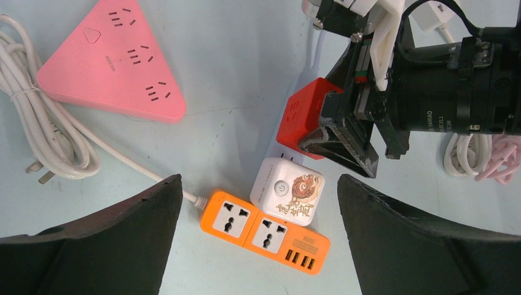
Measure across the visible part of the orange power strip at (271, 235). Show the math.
Actual size ≈ 15.7 cm
Opposite edges: (205, 208), (324, 258)
Size in pixels = √((324 − 205)² + (258 − 208)²) = 129 px
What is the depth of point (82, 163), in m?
0.262
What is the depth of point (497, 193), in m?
0.436
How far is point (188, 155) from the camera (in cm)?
31.8
